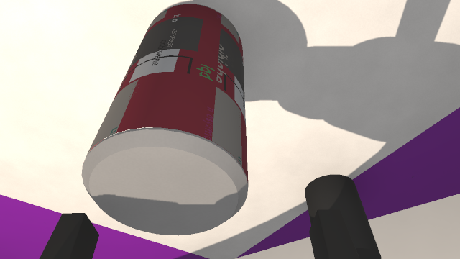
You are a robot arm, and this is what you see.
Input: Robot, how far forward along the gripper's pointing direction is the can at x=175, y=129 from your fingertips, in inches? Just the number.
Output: 0.5
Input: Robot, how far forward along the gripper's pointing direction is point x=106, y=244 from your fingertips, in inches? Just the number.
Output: 4.7
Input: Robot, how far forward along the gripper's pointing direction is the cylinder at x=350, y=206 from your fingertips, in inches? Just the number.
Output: 3.3
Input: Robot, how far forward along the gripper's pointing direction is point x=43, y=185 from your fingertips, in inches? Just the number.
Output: 4.9
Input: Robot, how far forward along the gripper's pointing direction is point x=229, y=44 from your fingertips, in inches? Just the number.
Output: 3.7
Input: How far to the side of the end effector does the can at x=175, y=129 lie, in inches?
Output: 0.3 to the left
